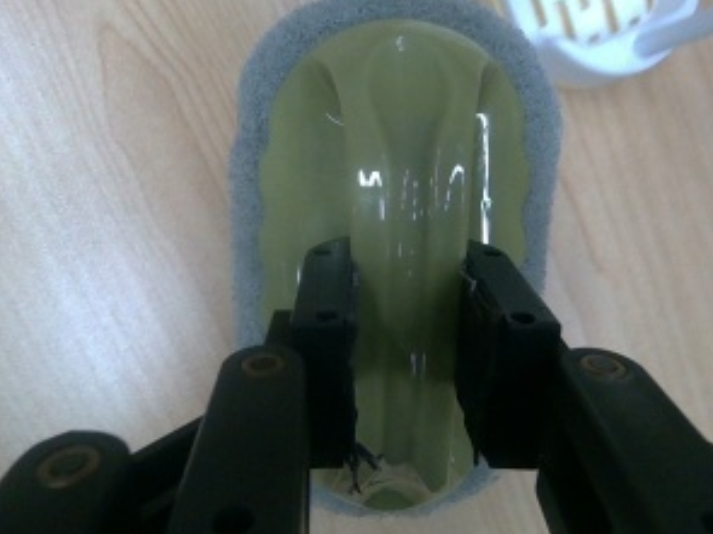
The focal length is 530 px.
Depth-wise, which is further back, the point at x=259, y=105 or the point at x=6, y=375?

the point at x=6, y=375

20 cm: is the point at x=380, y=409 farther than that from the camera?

no

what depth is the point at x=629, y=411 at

about 6.2 cm

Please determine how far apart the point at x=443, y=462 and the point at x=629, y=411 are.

about 4.2 cm

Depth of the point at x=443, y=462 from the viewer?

about 9.7 cm

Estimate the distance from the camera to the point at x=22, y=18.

about 15.1 cm

